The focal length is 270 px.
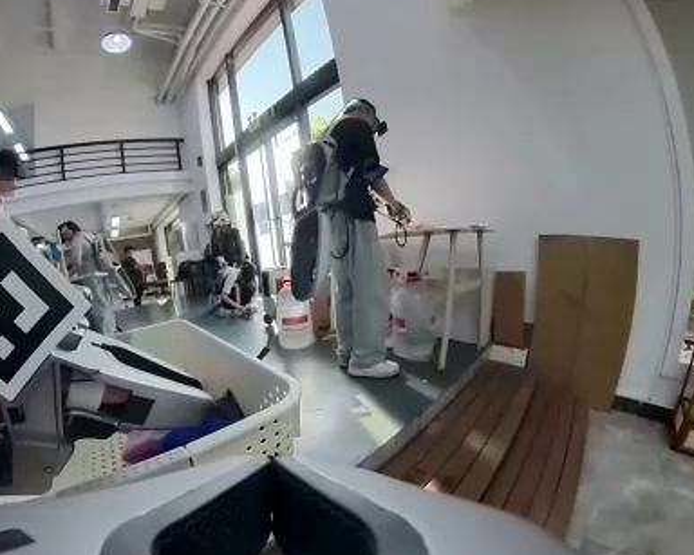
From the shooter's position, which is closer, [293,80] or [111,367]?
[111,367]

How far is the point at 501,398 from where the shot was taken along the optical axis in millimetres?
1299

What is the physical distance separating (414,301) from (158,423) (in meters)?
1.57

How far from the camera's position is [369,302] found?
1.36m

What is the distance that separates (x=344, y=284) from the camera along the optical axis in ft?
4.71

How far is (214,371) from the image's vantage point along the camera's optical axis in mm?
298

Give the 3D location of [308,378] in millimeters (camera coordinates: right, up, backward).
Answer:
(-202, -561, -1442)

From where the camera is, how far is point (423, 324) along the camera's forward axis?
162.9 cm

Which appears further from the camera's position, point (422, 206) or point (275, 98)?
point (275, 98)

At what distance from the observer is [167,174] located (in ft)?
15.94

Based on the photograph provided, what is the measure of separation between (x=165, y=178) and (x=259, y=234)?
279.4 centimetres

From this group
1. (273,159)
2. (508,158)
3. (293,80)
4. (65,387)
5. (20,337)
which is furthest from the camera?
(273,159)

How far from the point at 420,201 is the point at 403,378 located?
133.6 cm

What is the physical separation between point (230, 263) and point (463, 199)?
343.7 centimetres

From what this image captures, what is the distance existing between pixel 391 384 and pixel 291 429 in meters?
1.30

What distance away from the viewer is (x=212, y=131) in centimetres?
467.1

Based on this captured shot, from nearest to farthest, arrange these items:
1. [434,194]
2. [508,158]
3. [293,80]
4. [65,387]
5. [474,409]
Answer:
[65,387] < [474,409] < [508,158] < [434,194] < [293,80]

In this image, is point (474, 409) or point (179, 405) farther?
point (474, 409)

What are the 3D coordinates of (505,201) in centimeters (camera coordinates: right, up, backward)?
(102.8, 50.0, -174.3)

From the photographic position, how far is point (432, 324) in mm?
1651

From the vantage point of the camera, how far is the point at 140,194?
450.5 cm

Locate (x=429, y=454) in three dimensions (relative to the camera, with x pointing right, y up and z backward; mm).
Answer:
(355, -672, -954)

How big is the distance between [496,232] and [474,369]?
2.933 feet
